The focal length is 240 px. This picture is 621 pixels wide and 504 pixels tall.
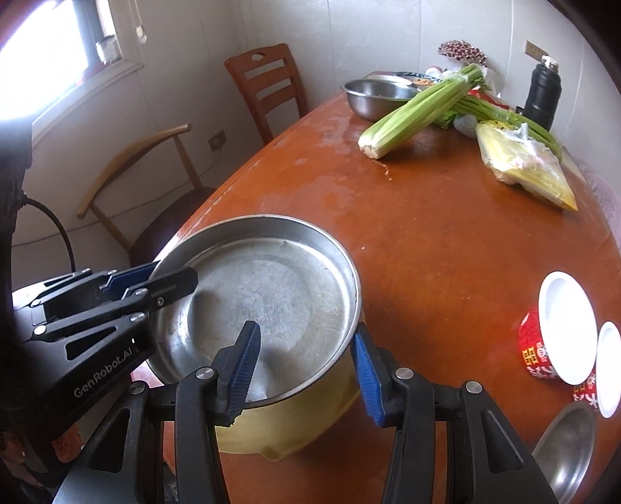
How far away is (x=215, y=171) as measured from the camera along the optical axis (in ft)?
3.569

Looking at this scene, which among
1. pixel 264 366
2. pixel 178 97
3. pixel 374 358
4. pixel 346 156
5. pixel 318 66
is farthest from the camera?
pixel 318 66

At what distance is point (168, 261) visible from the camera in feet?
0.497

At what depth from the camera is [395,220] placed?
0.246 metres

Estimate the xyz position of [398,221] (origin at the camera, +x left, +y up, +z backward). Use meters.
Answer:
(-0.100, 0.048, -0.246)

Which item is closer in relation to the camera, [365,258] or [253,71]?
[365,258]

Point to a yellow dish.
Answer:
(295, 423)

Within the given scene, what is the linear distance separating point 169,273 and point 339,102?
1.792 ft

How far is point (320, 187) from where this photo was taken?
289 mm

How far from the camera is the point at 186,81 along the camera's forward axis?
69.7 cm

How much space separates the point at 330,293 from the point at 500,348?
17.3 centimetres

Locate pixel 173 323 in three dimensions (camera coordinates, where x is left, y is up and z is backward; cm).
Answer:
(8.8, -3.9, -13.8)

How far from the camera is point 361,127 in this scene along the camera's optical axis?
381mm

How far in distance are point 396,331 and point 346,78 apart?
115.0cm

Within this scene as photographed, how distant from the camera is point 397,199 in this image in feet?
0.869

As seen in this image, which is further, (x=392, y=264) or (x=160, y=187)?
(x=160, y=187)

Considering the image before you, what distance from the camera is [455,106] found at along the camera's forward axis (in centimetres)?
32.4

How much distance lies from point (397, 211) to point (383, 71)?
866 mm
